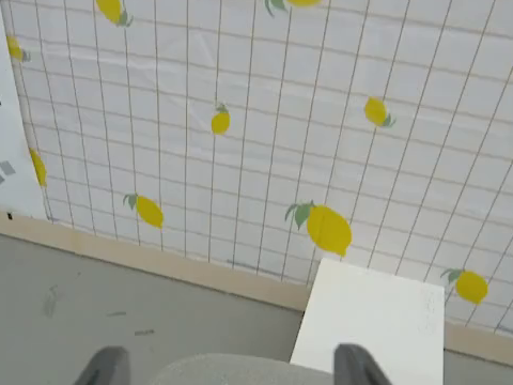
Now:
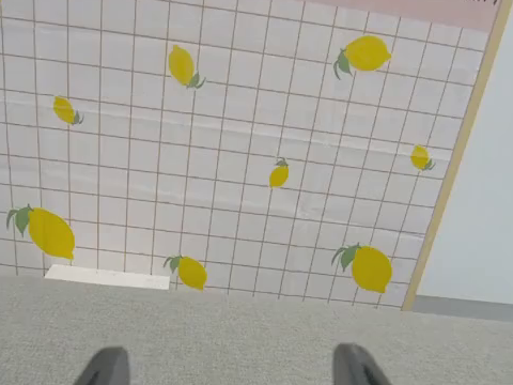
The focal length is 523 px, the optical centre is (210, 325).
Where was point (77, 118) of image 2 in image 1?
[388, 120]
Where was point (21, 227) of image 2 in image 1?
[300, 221]
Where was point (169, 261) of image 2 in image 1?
[448, 272]
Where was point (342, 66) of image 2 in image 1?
out of view
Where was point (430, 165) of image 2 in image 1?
out of view
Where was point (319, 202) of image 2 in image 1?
out of view
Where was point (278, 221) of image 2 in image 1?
out of view
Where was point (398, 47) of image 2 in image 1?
out of view
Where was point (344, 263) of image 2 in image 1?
out of view
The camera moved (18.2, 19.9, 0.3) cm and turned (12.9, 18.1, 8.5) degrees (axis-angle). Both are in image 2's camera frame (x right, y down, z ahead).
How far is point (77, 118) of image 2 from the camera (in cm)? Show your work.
In image 1: (388, 120)
Lens distortion: small
Corrected for the turn = (388, 120) rotated by (-12.9, -18.1, -8.5) degrees = (191, 244)
Disparity in y = 244 - 118 = 126 px
Pixels from centre = 244 - 325 = -81 px
Depth = (focal length × move down - pixels from centre × move ahead) / disparity = (523 × 19.9 - (-81) × 0.3) / 126 = (10407.7 - (-24.3)) / 126 = 10432 / 126 = 82.8 cm
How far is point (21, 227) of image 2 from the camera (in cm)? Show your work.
In image 1: (300, 221)
Lens distortion: small
Corrected for the turn = (300, 221) rotated by (-12.9, -18.1, -8.5) degrees = (126, 341)
Disparity in y = 341 - 227 = 114 px
Pixels from centre = 341 - 325 = 16 px
Depth = (focal length × move down - pixels from centre × move ahead) / disparity = (523 × 19.9 - 16 × 0.3) / 114 = (10407.7 - 4.8) / 114 = 10402.9 / 114 = 91.3 cm
